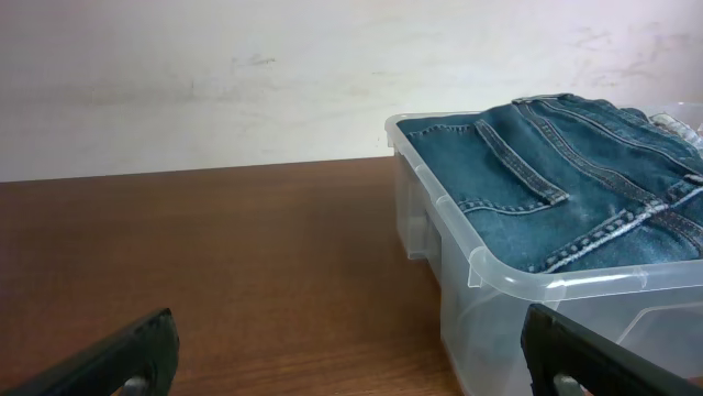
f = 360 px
> My fingers vs the dark denim at (x=572, y=182): how far apart, left to right? No need to be exact.
7 inches to the right.
> Along the gripper's forward direction, how far do the fingertips have left to the dark denim at (x=572, y=182)? No need to be exact.
7 inches.
